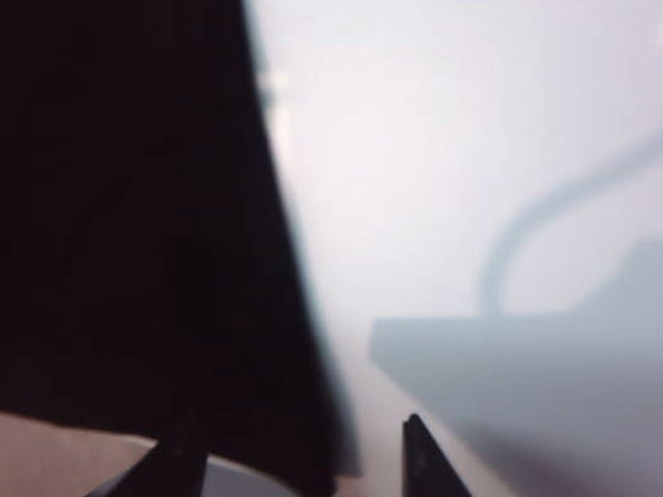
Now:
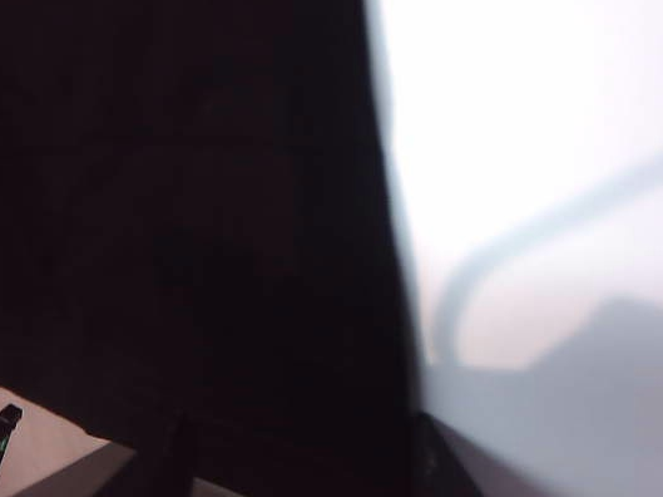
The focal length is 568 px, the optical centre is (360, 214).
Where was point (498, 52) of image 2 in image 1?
[347, 63]
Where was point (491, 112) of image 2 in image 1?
[349, 105]
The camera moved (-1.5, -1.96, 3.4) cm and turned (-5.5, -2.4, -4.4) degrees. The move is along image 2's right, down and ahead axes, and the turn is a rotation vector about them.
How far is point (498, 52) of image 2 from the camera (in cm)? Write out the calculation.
Match in image 1: (347, 63)
Lens distortion: small
With the camera's turn undone = (347, 63) rotated by (5.5, 2.4, 4.4) degrees = (385, 3)
Parallax in x = 385 - 498 = -113 px
Pixels from centre = 385 - 360 = 25 px
Depth = (focal length × move right - pixels from centre × move ahead) / parallax = (568 × (-1.5) - 25 × 3.4) / (-113) = (-852 - 85) / (-113) = -937 / (-113) = 8.3 cm
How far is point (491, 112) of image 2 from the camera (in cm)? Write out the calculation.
Match in image 1: (349, 105)
Lens distortion: small
With the camera's turn undone = (349, 105) rotated by (5.5, 2.4, 4.4) degrees = (384, 48)
Parallax in x = 384 - 491 = -107 px
Pixels from centre = 384 - 360 = 24 px
Depth = (focal length × move right - pixels from centre × move ahead) / parallax = (568 × (-1.5) - 24 × 3.4) / (-107) = (-852 - 81.6) / (-107) = -933.6 / (-107) = 8.7 cm
